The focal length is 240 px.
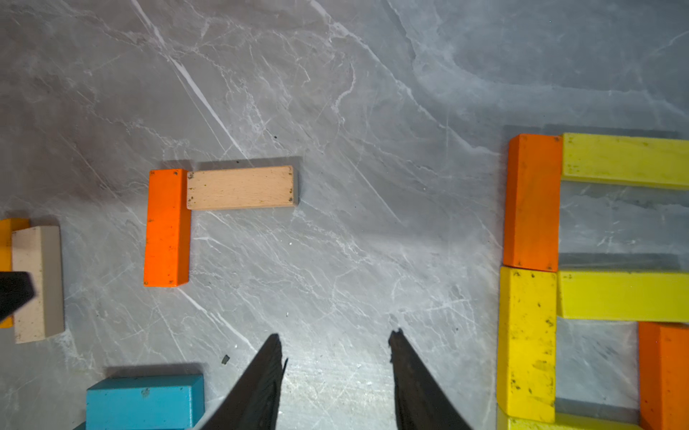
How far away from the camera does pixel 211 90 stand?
0.217m

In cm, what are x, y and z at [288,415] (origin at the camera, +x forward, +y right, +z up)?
(18.7, -3.8, -14.9)

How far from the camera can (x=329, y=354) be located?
0.188 metres

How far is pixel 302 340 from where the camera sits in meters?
0.191

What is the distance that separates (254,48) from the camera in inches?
8.52

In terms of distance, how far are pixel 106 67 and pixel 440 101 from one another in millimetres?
309

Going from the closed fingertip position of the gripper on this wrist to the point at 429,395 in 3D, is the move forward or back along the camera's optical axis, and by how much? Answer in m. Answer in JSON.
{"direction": "back", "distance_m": 0.031}

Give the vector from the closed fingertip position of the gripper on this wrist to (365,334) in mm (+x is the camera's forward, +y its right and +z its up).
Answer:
(91, 21, -39)

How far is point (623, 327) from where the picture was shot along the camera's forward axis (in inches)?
6.68

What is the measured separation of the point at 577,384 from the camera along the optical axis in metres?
0.170

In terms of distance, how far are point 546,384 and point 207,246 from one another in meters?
0.264

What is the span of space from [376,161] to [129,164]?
0.223 m

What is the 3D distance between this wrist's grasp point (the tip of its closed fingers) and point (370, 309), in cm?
9.8

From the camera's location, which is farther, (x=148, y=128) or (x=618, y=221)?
(x=148, y=128)

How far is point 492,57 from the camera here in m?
0.195

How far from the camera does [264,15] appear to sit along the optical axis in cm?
21.8

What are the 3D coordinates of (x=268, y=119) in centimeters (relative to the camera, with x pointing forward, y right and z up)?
(20.9, -6.0, 7.3)

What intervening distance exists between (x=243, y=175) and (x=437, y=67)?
0.177 meters

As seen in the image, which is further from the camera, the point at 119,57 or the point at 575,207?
the point at 119,57

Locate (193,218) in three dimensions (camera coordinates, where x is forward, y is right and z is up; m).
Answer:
(0.209, -0.124, -0.006)

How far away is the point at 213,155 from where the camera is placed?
0.695 feet

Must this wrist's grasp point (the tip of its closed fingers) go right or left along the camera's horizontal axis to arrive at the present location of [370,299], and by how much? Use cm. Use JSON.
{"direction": "right", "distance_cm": 2.6}

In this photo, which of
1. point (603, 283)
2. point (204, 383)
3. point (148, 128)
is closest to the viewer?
point (603, 283)

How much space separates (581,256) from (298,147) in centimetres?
22.9

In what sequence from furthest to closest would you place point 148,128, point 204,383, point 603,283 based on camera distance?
1. point 148,128
2. point 204,383
3. point 603,283

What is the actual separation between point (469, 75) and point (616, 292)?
175mm
